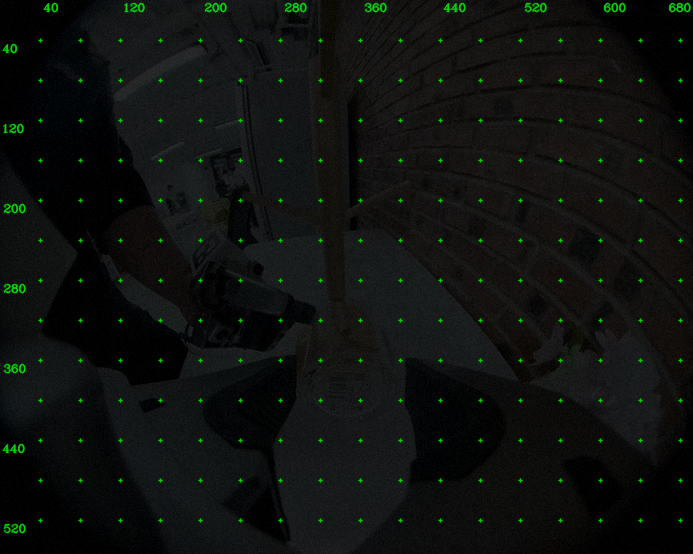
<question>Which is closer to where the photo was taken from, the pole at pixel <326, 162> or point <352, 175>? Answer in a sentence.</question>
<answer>Pretty sure it's the pole at pixel <326, 162>.</answer>
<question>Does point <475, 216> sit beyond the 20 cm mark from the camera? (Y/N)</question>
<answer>Y.</answer>
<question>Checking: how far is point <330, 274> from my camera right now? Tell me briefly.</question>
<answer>16.3 cm from the camera.</answer>
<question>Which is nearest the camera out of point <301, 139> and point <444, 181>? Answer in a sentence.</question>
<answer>Point <444, 181> is nearer the lens.</answer>
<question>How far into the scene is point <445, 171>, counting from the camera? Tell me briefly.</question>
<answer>Looks like 31.2 cm.</answer>
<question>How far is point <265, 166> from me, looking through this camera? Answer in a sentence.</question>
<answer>It's 69.7 cm away.</answer>
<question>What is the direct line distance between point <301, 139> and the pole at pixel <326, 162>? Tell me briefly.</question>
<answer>~87.8 cm</answer>
